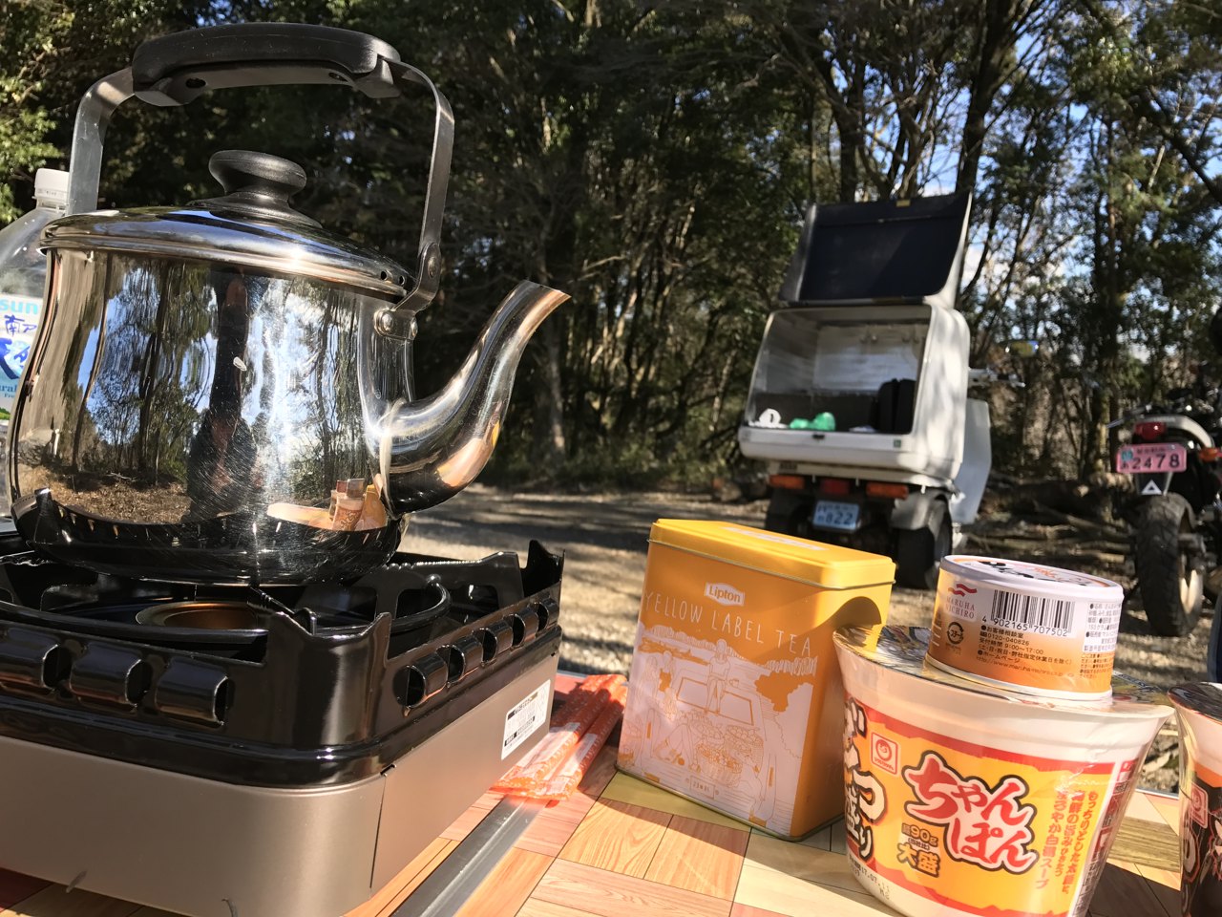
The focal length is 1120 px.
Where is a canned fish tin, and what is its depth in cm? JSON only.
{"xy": [1026, 627], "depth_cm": 43.6}
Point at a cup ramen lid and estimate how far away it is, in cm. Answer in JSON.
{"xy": [915, 665], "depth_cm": 46.5}
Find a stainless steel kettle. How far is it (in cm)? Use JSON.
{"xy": [243, 351], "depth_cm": 45.3}
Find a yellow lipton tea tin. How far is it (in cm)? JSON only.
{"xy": [746, 669], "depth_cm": 52.9}
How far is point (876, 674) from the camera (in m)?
0.460
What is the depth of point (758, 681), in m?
0.525
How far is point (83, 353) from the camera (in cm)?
46.4
